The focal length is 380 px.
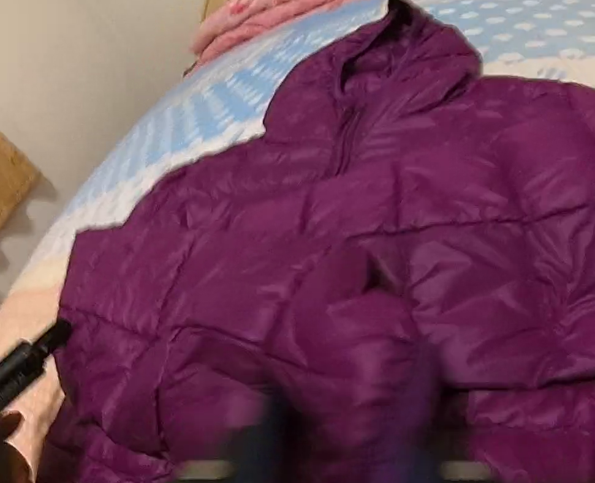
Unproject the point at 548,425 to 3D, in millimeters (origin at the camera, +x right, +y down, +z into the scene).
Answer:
(82, 58, 92)

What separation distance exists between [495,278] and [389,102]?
19.3cm

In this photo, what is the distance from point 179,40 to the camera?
177.2 centimetres

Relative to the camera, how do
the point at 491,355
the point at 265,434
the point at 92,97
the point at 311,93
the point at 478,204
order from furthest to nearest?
the point at 92,97
the point at 311,93
the point at 478,204
the point at 491,355
the point at 265,434

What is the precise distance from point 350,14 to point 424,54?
1.807 feet

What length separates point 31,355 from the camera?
0.613ft

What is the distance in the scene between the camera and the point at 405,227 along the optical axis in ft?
0.56

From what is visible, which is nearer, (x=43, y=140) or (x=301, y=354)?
(x=301, y=354)

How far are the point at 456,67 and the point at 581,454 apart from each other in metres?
0.29

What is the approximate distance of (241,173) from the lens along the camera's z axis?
0.31 metres

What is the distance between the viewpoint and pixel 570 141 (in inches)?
5.91

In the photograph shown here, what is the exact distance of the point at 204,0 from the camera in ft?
5.10

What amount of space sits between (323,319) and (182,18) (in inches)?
80.72

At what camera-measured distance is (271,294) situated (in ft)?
0.52

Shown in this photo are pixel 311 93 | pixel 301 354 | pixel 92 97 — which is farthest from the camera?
pixel 92 97

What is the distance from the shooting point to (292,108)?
35.1cm

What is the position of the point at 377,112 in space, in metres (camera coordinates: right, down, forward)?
(0.061, -0.105, 0.284)

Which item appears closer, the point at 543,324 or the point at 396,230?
the point at 543,324

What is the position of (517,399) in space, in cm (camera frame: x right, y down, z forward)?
(7.5, 5.2, 10.4)

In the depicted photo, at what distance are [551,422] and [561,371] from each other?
18 millimetres

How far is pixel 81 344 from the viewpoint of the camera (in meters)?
0.23

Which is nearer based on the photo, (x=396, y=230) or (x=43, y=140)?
(x=396, y=230)

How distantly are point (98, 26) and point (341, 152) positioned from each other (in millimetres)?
2261
